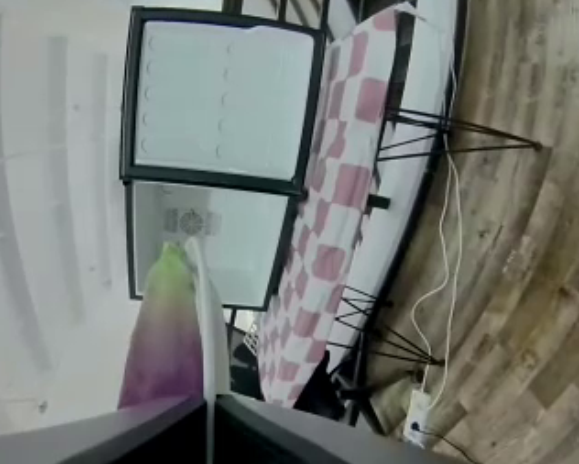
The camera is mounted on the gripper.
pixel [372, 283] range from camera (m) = 1.59
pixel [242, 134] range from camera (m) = 0.65
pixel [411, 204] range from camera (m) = 1.39
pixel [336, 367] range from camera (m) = 1.50
